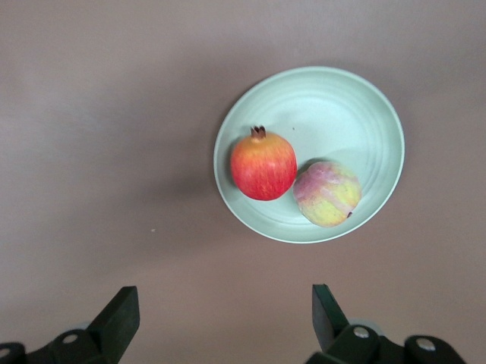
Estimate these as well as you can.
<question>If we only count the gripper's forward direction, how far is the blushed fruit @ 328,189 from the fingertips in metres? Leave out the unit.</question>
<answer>0.163</answer>
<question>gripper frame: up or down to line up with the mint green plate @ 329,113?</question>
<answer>up</answer>
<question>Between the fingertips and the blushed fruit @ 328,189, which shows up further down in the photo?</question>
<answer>the fingertips</answer>
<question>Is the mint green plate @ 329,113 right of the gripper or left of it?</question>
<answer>right</answer>
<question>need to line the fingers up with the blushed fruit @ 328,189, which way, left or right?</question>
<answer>right</answer>
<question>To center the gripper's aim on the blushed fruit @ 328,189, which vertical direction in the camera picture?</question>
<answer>up</answer>
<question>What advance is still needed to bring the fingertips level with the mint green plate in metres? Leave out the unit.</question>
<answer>0.198</answer>
